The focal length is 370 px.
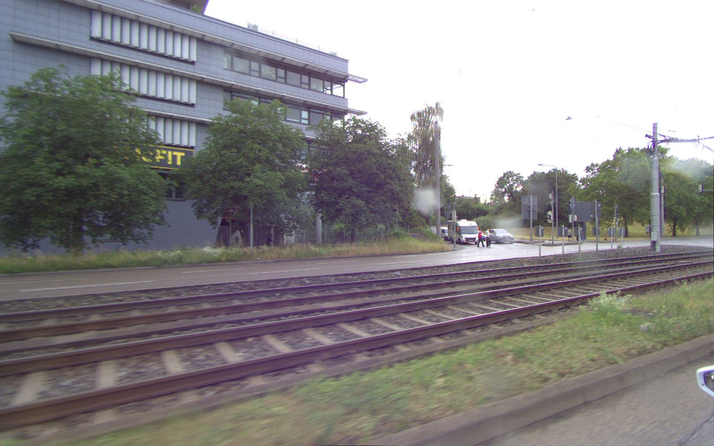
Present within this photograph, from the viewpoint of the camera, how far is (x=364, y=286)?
10.1 meters

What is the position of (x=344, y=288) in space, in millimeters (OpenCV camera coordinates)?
(-396, 1594, 9630)

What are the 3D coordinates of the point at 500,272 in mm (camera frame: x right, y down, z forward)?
(4503, 1433, 11691)

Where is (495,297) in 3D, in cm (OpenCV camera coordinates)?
(304, 155, 821)

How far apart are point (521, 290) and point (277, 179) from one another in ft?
54.1

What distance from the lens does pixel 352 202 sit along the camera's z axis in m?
25.9

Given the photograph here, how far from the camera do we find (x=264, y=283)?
9.51 m

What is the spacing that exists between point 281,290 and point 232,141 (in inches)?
645

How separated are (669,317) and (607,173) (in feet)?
240

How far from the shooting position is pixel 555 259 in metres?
16.5

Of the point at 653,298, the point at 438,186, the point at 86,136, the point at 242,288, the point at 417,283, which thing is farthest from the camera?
the point at 438,186

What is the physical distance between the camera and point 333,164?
29552 mm

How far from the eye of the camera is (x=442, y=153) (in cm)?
5219

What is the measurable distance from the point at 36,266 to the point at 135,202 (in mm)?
4570

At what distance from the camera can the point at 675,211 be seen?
238 feet

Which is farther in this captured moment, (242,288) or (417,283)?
(417,283)

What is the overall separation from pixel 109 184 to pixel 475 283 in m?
16.4

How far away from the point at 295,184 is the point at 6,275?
1357cm

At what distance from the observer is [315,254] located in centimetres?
2192

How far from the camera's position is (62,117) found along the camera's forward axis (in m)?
17.5

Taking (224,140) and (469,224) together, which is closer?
(224,140)

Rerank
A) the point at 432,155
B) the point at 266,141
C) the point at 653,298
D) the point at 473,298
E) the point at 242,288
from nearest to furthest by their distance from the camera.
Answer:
the point at 653,298, the point at 473,298, the point at 242,288, the point at 266,141, the point at 432,155

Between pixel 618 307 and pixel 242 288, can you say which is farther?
pixel 242 288
